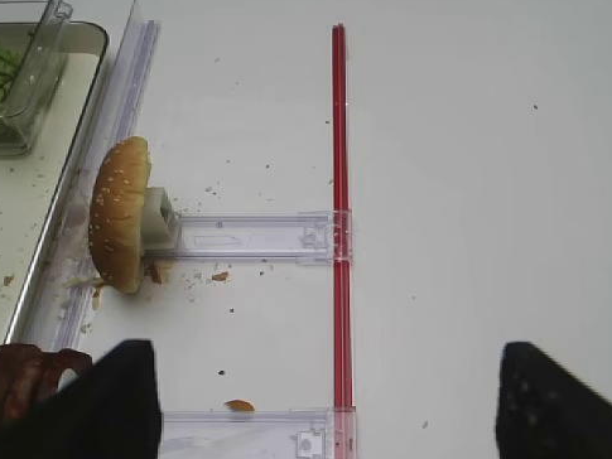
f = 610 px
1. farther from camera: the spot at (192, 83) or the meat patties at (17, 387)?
The farther one is the spot at (192, 83).
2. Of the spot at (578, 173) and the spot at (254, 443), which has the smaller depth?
The spot at (254, 443).
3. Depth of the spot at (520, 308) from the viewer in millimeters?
About 377 mm from the camera.
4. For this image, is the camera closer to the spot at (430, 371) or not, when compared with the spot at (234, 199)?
Yes
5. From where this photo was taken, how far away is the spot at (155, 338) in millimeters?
Close to 373 mm.
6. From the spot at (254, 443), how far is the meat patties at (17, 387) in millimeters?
Straight line: 121 mm.
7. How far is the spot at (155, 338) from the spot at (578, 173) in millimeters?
I get 311 mm.
